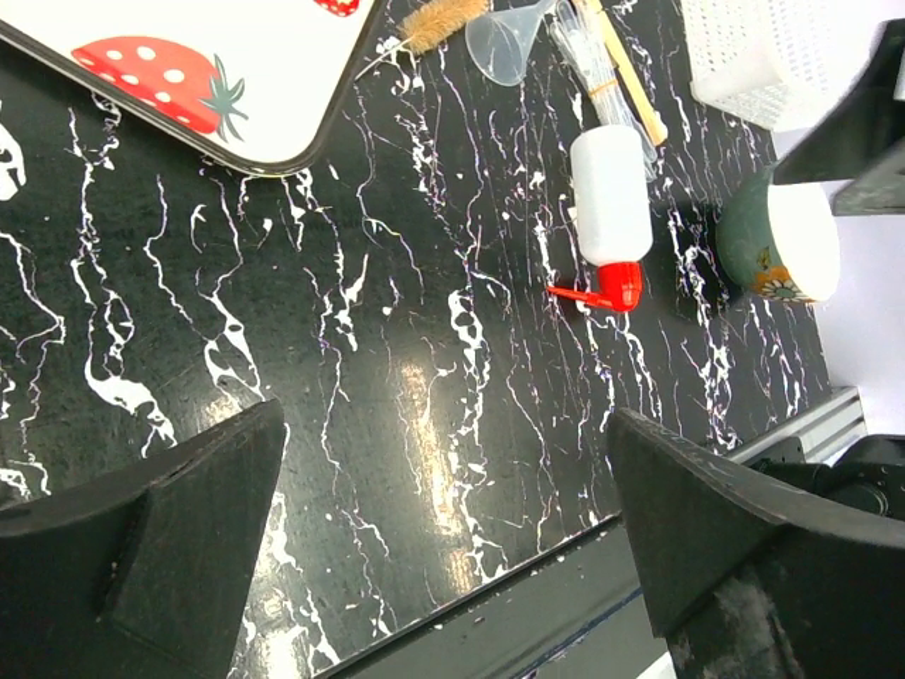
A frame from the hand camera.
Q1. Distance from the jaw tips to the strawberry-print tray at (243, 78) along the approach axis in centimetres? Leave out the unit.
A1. 24.8

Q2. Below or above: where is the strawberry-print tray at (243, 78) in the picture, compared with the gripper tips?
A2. above

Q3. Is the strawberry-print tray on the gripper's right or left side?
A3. left

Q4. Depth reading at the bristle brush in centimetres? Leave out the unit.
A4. 39.0

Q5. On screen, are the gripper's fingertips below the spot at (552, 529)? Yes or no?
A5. no

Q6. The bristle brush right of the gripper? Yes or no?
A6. no

